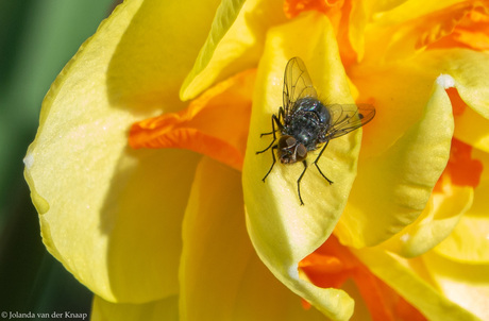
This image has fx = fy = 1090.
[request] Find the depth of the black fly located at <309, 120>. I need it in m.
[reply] Depth: 0.11m.
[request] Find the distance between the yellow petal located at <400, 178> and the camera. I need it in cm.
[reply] It's about 9cm away.
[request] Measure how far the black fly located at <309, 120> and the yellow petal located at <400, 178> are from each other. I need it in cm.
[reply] Approximately 2cm.
